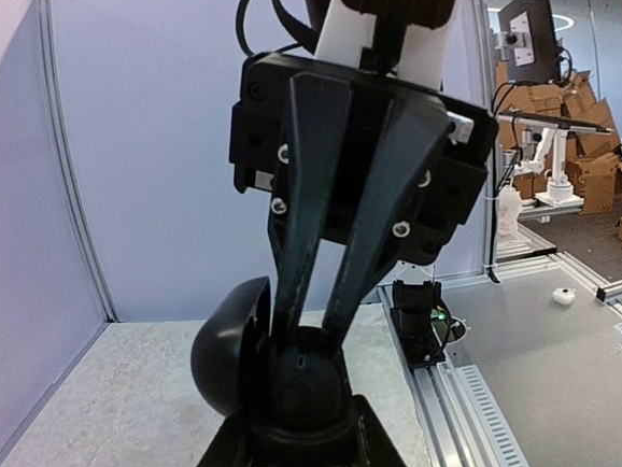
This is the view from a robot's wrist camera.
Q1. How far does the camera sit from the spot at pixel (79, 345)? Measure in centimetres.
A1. 76.3 cm

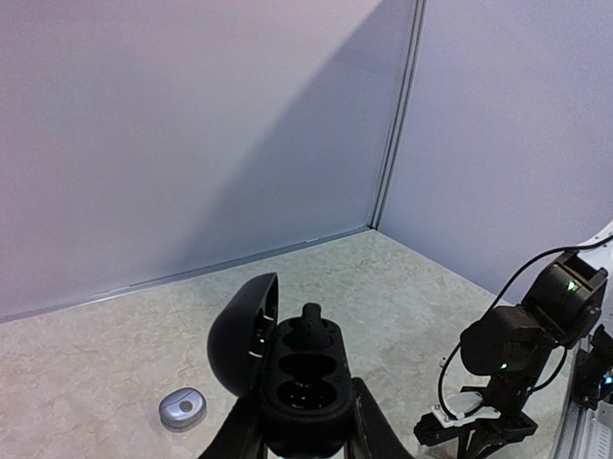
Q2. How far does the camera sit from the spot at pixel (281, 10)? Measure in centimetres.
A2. 56.3 cm

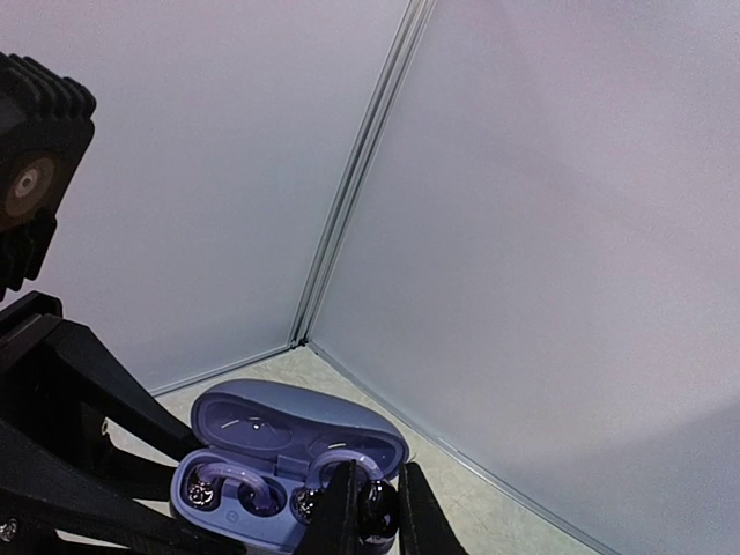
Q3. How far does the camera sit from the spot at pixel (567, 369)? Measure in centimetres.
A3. 55.7 cm

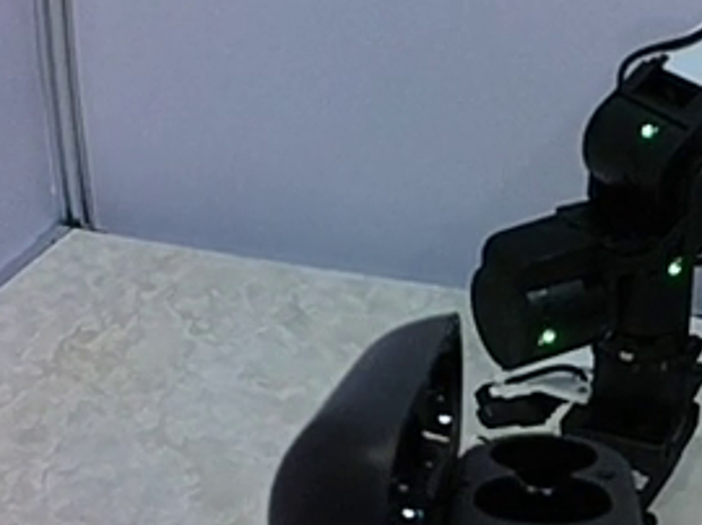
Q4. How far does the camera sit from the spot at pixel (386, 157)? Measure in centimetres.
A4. 87.1 cm

